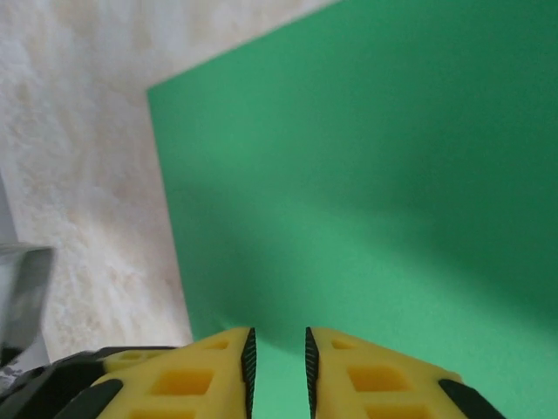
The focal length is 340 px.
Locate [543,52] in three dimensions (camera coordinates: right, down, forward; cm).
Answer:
(6.0, -3.7, 7.7)

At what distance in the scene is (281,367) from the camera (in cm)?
16.6

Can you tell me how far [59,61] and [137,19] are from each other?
0.129 m

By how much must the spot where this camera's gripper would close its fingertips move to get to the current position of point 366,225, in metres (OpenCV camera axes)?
(0.029, -0.031, 0.025)

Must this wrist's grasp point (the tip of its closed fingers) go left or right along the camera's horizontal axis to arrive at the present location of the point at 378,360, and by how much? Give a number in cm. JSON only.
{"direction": "right", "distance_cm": 2.0}

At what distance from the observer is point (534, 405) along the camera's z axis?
3.73 inches

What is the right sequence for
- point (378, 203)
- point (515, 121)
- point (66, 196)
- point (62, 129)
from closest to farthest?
point (515, 121) < point (378, 203) < point (62, 129) < point (66, 196)

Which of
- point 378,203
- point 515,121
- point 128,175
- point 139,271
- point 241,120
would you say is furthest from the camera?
point 139,271

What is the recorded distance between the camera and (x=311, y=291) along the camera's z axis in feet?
0.464

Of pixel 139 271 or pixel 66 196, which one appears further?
pixel 66 196

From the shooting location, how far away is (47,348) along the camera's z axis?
22.75 inches

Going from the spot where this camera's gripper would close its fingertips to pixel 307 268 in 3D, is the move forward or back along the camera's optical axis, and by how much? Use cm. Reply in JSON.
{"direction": "forward", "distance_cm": 4.7}

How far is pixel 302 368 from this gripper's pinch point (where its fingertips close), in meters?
0.073

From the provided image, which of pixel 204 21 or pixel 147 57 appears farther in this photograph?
pixel 147 57

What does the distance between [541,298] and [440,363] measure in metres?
0.038

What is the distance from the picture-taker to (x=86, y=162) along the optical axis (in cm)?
27.5

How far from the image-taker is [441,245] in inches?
4.02

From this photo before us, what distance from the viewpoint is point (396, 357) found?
7.2cm

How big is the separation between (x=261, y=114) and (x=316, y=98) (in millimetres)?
27

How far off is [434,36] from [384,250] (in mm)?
65

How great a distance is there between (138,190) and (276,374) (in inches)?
5.64

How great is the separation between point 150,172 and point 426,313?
6.72 inches

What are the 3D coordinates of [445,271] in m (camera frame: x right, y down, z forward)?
(0.050, 0.017, 0.103)

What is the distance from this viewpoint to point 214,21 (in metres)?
0.145

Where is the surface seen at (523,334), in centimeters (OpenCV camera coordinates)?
(6.7, 3.3, 9.3)

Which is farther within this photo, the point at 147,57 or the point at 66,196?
the point at 66,196

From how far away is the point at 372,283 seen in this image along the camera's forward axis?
12.1 cm
